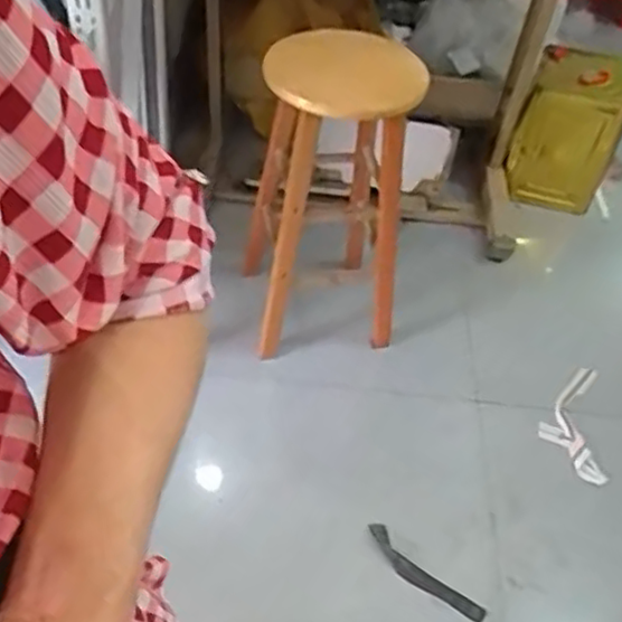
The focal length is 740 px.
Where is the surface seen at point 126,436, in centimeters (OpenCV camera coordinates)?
(-7.2, 4.9, 27.9)

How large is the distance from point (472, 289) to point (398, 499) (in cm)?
68.9

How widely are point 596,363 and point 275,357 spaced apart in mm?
740

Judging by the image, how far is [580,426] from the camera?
1.568m

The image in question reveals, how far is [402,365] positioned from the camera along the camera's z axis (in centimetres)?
163.7

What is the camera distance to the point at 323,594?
1.242m

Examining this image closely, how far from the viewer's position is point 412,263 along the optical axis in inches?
72.82

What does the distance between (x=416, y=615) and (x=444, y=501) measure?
0.224m

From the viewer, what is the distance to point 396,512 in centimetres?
134.4

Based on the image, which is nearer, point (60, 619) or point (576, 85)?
point (60, 619)

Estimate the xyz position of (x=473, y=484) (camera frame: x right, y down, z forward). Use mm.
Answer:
(305, 330, 1396)

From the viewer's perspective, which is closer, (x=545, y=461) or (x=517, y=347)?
(x=545, y=461)

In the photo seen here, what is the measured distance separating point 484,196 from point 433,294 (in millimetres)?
347

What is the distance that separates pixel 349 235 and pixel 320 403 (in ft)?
1.662

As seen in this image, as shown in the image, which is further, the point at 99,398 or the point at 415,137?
the point at 415,137

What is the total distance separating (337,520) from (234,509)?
0.623ft

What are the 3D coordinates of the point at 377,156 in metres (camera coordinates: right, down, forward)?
(0.127, -0.301, 1.494)

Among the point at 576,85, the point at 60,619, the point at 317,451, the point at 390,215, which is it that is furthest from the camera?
the point at 576,85

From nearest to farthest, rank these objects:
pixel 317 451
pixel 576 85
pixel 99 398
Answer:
1. pixel 99 398
2. pixel 317 451
3. pixel 576 85

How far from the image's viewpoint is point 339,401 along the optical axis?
5.050 feet

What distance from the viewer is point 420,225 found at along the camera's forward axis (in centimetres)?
193.7

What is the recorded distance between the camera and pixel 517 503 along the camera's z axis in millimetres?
1391

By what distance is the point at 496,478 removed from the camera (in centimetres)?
141.7
